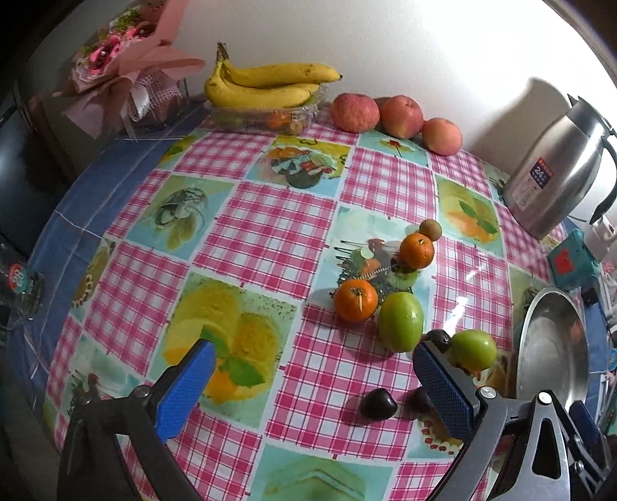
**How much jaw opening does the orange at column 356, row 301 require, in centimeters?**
3.7 cm

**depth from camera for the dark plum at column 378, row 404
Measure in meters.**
0.156 m

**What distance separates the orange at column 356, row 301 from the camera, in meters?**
0.181 m

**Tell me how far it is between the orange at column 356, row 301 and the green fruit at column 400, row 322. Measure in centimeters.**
3.9 cm

